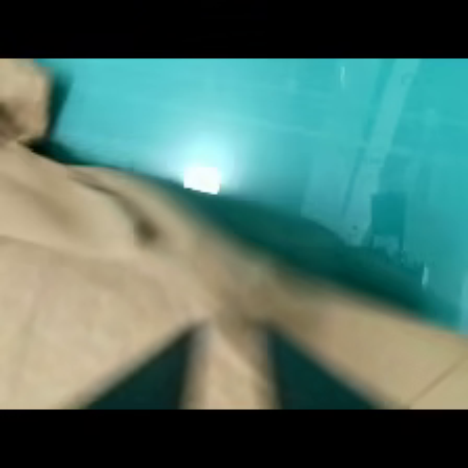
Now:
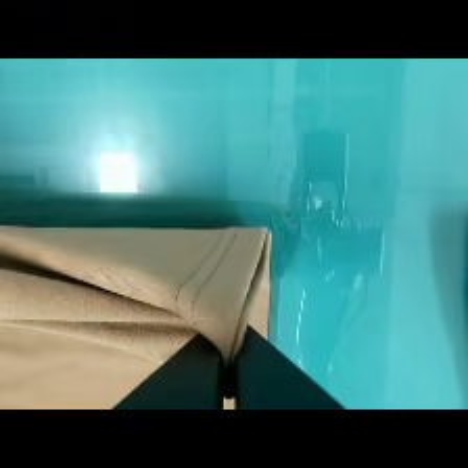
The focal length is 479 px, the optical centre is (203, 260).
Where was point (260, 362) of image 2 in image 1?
on the gripper
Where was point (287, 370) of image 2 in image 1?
on the gripper
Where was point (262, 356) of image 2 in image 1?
on the gripper
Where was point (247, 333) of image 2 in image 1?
on the gripper
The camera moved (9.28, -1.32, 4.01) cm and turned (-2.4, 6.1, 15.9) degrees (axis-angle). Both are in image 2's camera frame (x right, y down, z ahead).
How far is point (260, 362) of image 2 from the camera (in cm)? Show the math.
Match in image 1: it moves with the camera, so can't triangulate
Estimated depth ≈ 13.0 cm
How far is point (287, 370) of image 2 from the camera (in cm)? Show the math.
Match in image 1: it moves with the camera, so can't triangulate
Estimated depth ≈ 12.4 cm
